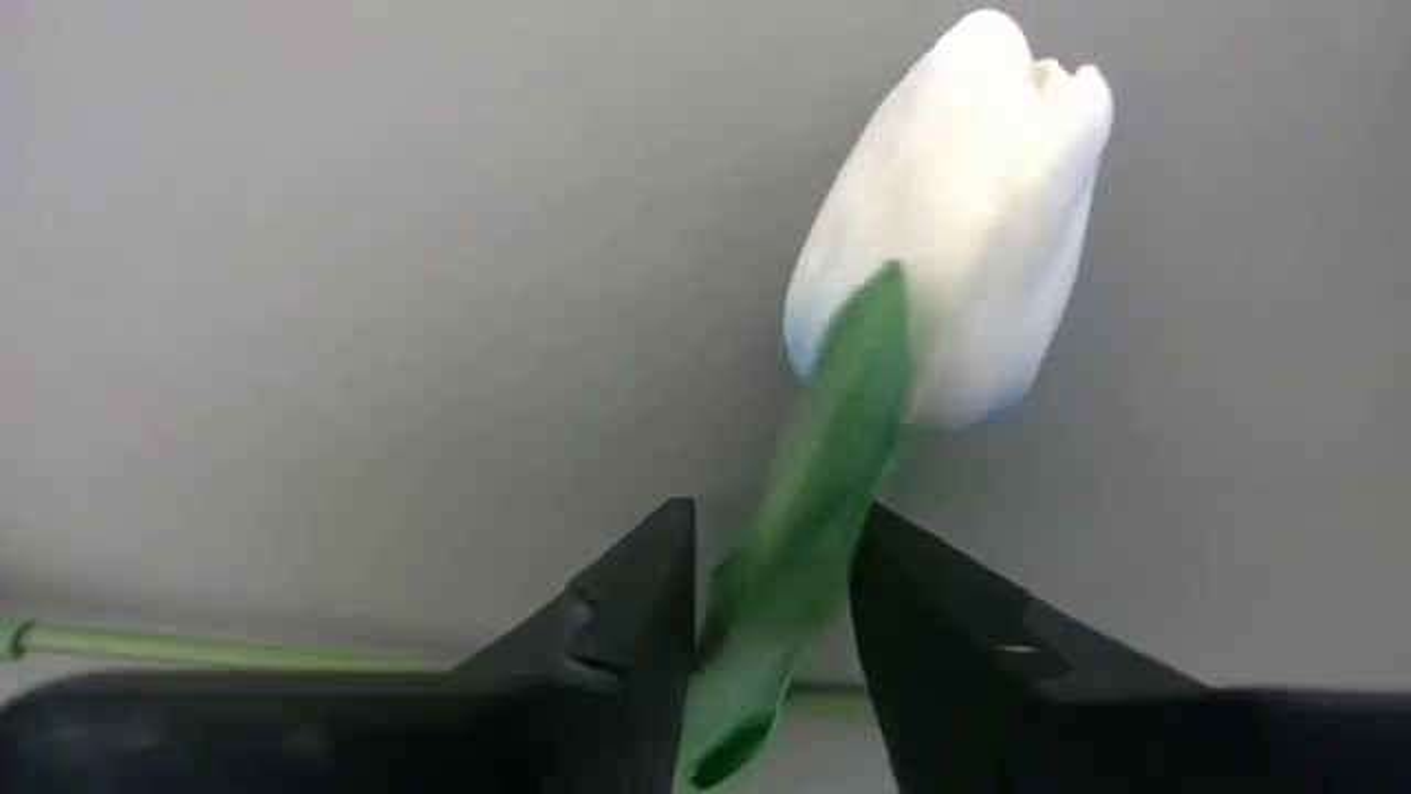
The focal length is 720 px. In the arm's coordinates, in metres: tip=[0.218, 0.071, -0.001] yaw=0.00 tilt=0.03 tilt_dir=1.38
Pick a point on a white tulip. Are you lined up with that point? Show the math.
White tulip: at (962, 188)
Where the gripper would land: (777, 523)
Gap right in the picture ≈ 0.019 m
Gap up in the picture ≈ 0.050 m
Picture right, in the arm's axes = (cos(yaw), sin(yaw)) = (cos(0.00), sin(0.00)) = (1.000, 0.000)
Picture up, in the arm's axes = (-sin(yaw), cos(yaw)) = (0.000, 1.000)
Move = gap right · picture right + gap up · picture up = 0.019 · (1.000, 0.000) + 0.050 · (0.000, 1.000) = (0.019, 0.050) m
New position = tip + move = (0.218, 0.071) + (0.019, 0.050) = (0.237, 0.121) m
Distance to move = √(0.019² + 0.050²) = 0.053 m
Lined up (within 0.02 m)? 0.053 ≥ 0.02, so no
